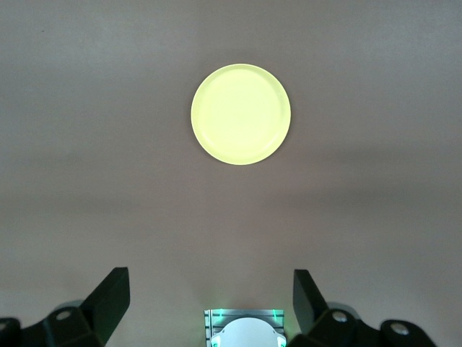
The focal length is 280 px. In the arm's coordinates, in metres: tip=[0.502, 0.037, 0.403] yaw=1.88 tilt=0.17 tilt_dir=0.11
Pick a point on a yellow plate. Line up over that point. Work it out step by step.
Yellow plate: at (241, 106)
Where the gripper would land: (232, 147)
Gap right in the image ≈ 0.018 m
Gap up in the image ≈ 0.077 m
Image right, in the arm's axes = (cos(yaw), sin(yaw)) = (cos(1.88), sin(1.88)) = (-0.304, 0.953)
Image up, in the arm's axes = (-sin(yaw), cos(yaw)) = (-0.953, -0.304)
Move = gap right · image right + gap up · image up = 0.018 · (-0.304, 0.953) + 0.077 · (-0.953, -0.304) = (-0.079, -0.006) m
Goal = tip + move = (0.502, 0.037) + (-0.079, -0.006) = (0.423, 0.031) m
Length of the move = √((-0.079)² + (-0.006)²) = 0.079 m
Lined up before moving (within 0.02 m)? 0.079 ≥ 0.02, so no
